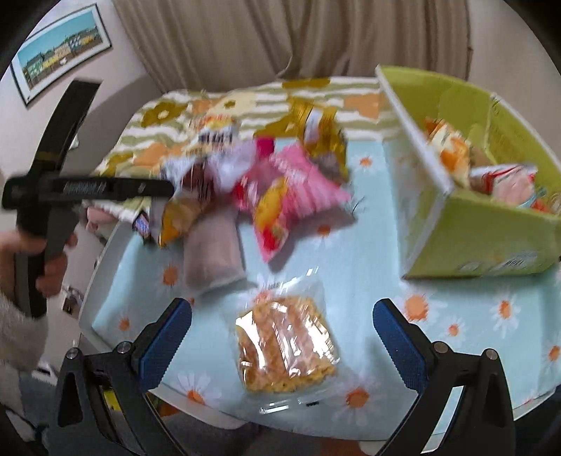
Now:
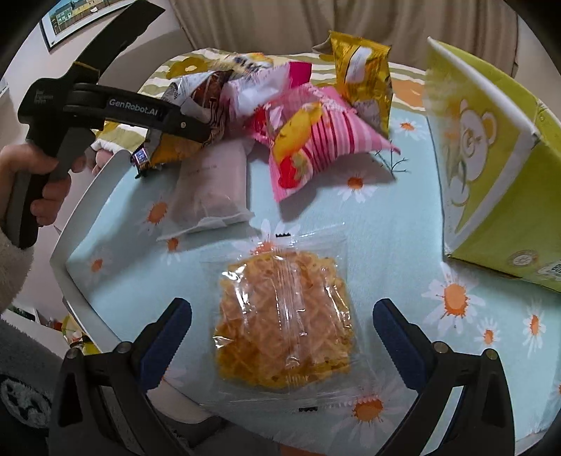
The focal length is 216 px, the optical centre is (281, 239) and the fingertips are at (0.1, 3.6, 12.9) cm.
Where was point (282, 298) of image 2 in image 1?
[280, 331]
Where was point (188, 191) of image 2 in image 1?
[195, 260]
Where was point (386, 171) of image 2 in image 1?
[348, 214]
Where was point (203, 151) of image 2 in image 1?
[199, 225]
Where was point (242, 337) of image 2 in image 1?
[258, 361]
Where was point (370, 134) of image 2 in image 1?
[328, 196]
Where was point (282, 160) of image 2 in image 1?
[263, 230]
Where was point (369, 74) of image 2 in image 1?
[323, 134]
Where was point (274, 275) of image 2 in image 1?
[272, 318]
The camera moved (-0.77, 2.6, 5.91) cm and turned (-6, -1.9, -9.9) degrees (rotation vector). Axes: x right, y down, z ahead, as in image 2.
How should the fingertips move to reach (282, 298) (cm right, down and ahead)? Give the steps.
Match in image 1: (280, 331)
Lens distortion: small
With the camera's turn undone = (280, 331) rotated by (6, 1.9, 9.9) degrees = (274, 305)
Parallax in x = 274 - 282 = -8 px, too small to triangulate
Depth ≈ 12.9 cm
Right of the camera = (x - centre x) * depth / focal length = (282 - 281) * 12.9 / 216 = 0.1 cm
Down from the camera = (y - centre y) * depth / focal length = (298 - 239) * 12.9 / 216 = 3.5 cm
Offset = (right, down, depth) - fingertips = (0.1, 3.5, 12.9) - (0.1, 3.6, 12.9) = (0.0, -0.1, 0.0) cm
Between the fingers? yes
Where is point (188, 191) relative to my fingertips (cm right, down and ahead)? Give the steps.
Match in image 1: (195, 260)
Lens distortion: too large to triangulate
Depth ≈ 16.9 cm
Right of the camera ≈ -7.9 cm
Down from the camera ≈ -4.1 cm
Offset = (right, down, depth) - fingertips = (-7.9, -4.1, 16.9) - (0.1, 3.6, 12.9) = (-8.0, -7.7, 4.0) cm
Between the fingers? no
